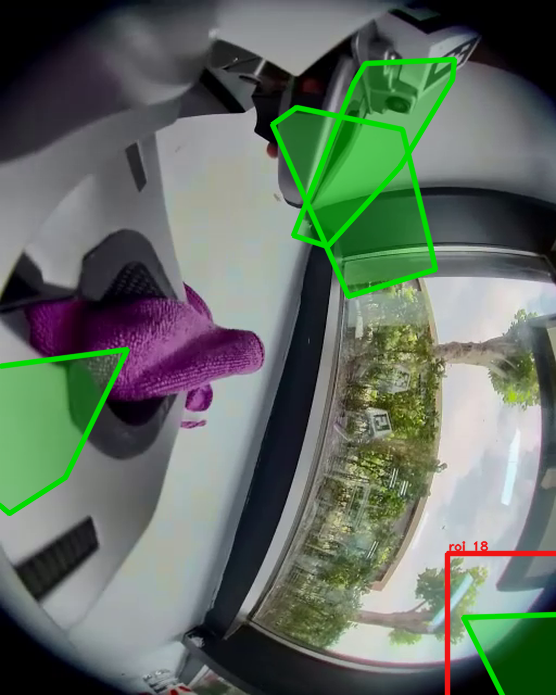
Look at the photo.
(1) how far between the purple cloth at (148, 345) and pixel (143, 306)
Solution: 20 millimeters.
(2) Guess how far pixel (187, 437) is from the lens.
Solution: 116 millimeters.
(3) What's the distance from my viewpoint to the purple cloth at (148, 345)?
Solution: 57 millimeters.
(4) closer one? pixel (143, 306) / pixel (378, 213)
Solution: Pixel (143, 306).
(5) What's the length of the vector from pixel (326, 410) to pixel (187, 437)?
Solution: 190 millimeters.
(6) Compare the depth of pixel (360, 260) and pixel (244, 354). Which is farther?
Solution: Pixel (360, 260).
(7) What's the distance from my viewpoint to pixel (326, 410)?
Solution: 231 millimeters.
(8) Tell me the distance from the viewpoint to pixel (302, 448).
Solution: 166 millimeters.
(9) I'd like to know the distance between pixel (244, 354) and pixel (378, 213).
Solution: 366 millimeters.
